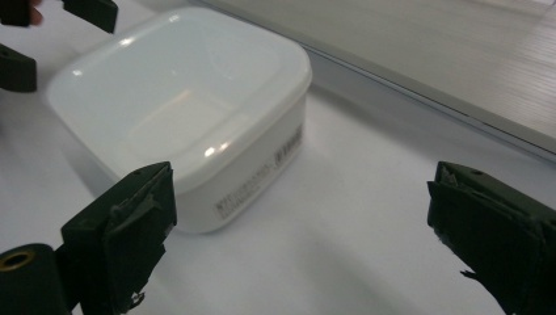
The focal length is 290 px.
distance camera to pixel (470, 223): 7.6cm
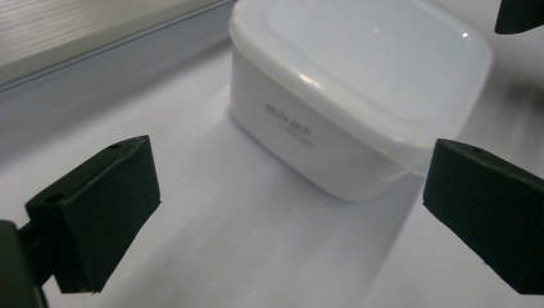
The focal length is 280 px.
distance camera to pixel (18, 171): 12.8cm
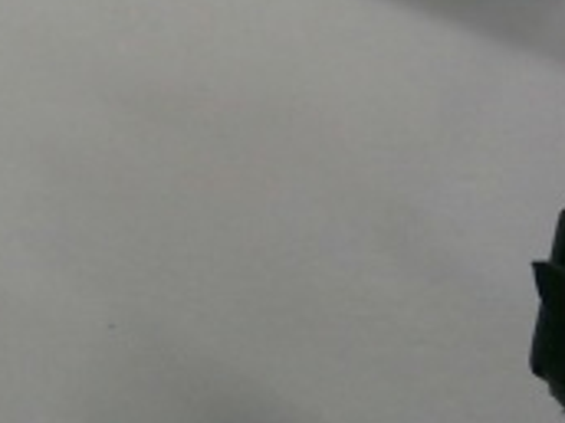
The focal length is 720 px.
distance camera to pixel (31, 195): 16.2cm
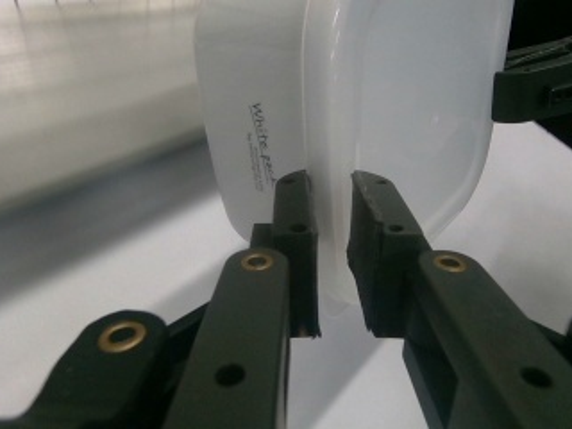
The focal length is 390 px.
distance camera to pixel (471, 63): 16.5cm
